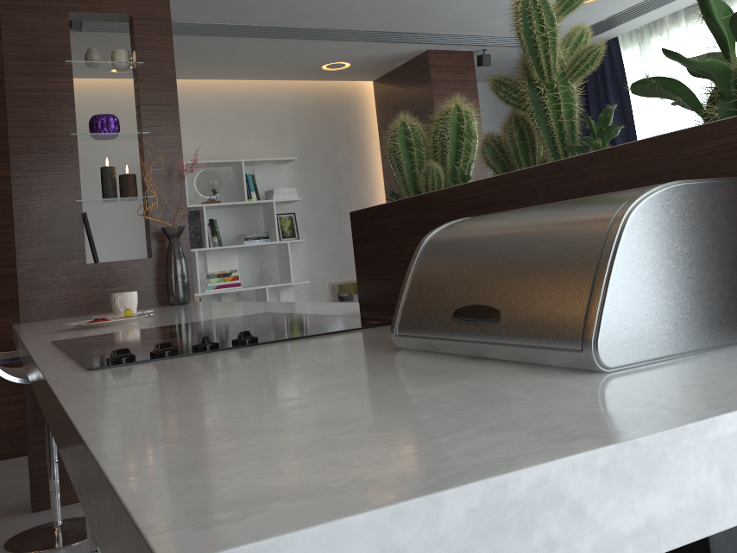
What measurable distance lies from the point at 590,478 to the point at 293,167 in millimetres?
6625

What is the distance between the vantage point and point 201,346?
1128 mm

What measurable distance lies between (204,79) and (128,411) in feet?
20.6

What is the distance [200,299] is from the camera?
20.5 ft

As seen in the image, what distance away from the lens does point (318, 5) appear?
4.83 meters

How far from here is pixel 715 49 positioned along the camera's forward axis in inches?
223

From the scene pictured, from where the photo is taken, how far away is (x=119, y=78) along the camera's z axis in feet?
20.4

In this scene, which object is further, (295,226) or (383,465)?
(295,226)

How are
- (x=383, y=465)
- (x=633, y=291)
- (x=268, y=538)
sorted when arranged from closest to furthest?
(x=268, y=538)
(x=383, y=465)
(x=633, y=291)

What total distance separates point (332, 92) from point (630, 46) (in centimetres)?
271

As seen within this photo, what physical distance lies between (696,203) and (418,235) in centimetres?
65

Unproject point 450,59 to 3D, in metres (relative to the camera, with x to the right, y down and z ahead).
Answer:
(0.69, -1.83, 6.27)

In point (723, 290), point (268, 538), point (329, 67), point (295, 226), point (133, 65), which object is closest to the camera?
point (268, 538)

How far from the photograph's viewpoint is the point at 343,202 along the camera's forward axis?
23.3 feet

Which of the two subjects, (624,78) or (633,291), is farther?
(624,78)

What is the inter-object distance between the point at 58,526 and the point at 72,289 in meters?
0.94

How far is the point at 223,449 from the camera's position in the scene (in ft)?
1.60

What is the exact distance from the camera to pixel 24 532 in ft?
9.59

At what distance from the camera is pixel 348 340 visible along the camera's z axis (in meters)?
1.06

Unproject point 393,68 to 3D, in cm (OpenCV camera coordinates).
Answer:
(22, -187, 671)

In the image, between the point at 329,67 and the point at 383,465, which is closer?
the point at 383,465

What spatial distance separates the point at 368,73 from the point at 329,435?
6.60 metres

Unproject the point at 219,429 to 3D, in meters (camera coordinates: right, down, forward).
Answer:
(-0.10, 0.11, 0.55)
